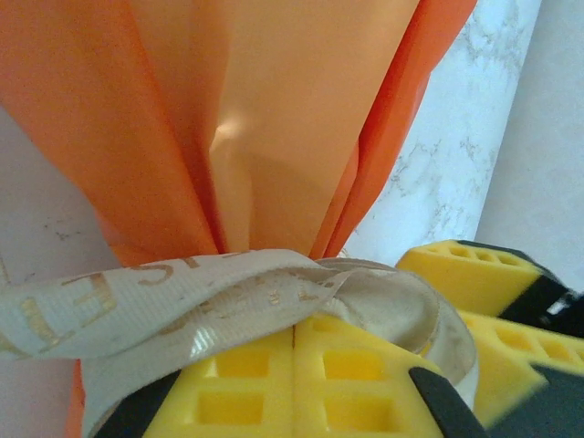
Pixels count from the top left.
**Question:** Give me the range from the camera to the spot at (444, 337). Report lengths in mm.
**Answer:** 89 mm

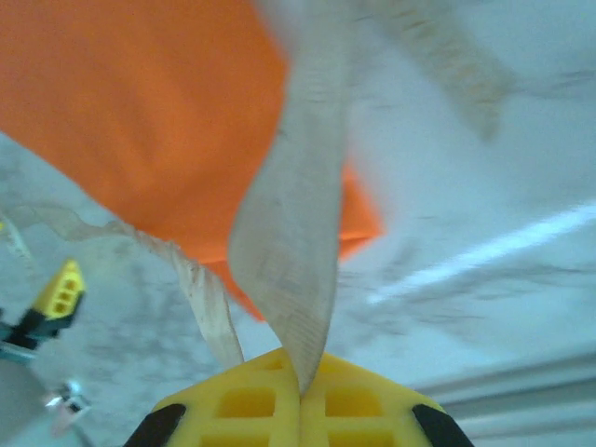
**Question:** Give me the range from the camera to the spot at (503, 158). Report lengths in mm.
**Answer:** 185 mm

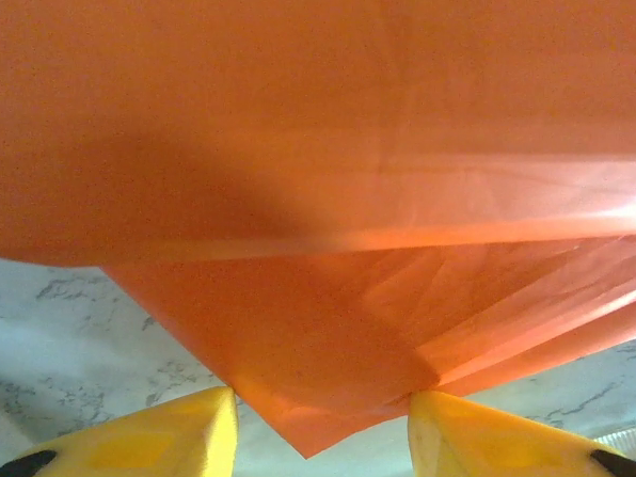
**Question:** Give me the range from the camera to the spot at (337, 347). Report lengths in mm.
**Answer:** 85 mm

